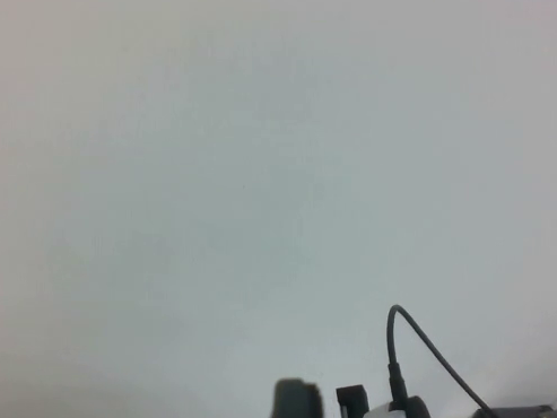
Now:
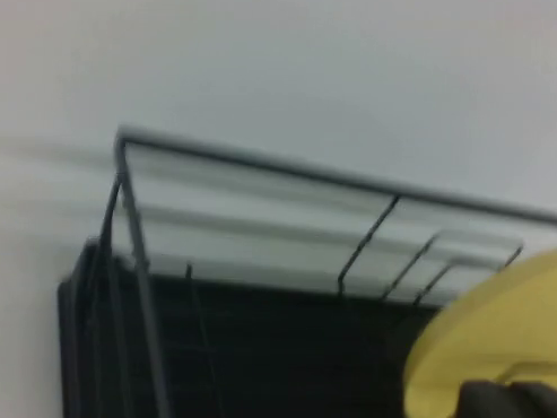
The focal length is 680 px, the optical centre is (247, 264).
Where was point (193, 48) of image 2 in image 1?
out of view
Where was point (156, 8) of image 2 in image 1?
out of view
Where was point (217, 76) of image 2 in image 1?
out of view
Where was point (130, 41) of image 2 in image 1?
out of view
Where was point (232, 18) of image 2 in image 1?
out of view
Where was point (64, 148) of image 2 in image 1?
out of view
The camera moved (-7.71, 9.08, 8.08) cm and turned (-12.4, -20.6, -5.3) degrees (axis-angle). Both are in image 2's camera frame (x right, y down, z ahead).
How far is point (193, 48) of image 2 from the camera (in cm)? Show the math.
In image 1: out of view, so can't triangulate
Depth by eye ≈ 45.8 cm
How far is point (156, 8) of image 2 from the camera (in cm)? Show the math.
In image 1: out of view, so can't triangulate
Depth by eye ≈ 43.3 cm
